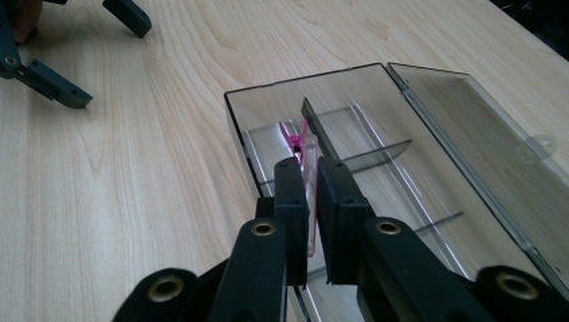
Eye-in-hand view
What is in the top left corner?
It is part of a black mechanical gripper or arm.
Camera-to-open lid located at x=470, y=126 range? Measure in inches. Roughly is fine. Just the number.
10
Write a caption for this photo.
A black gripper handles a small pink item at a clear divided box.
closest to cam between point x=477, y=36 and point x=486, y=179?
point x=486, y=179
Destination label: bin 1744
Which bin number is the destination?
The destination is bin 1744.
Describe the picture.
Black gripper fingers reach into an open, clear plastic box with dividers on a pale wood-grain table, holding a thin pink and clear item.
